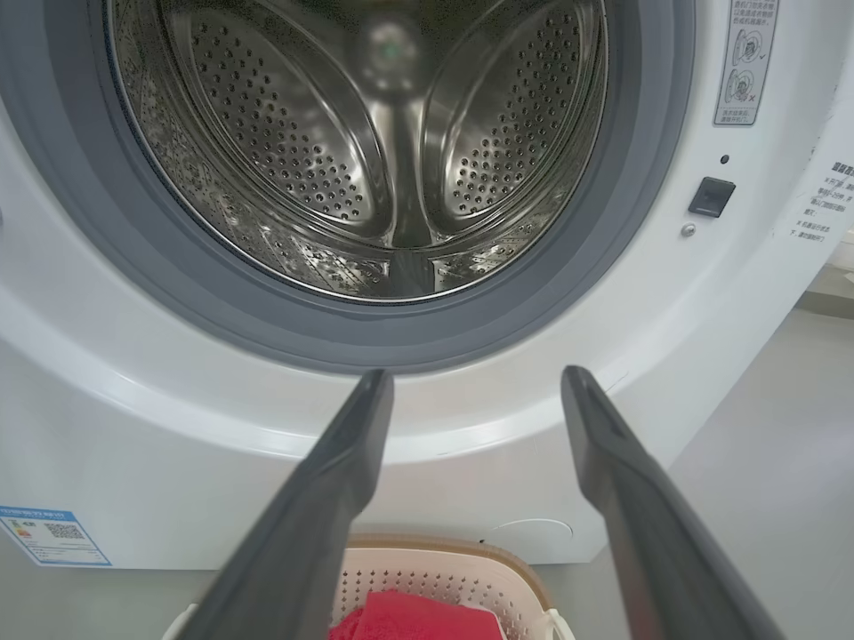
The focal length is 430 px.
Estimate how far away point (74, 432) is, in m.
0.28
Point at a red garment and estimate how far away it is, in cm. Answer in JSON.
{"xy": [398, 616], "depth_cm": 33.7}
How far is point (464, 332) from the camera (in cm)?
29.3
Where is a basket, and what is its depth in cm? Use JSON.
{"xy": [454, 572], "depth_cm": 37.4}
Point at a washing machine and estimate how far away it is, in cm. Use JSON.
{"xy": [153, 203], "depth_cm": 25.0}
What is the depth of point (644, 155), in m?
0.23
